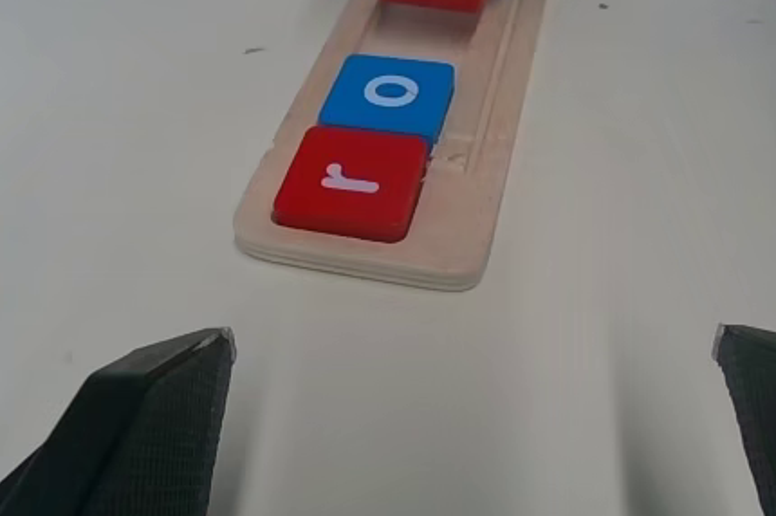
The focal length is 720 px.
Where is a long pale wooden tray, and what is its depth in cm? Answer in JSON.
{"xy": [444, 251], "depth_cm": 16.1}
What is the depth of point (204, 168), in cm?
18.8
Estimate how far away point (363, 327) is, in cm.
15.5
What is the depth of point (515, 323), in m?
0.155
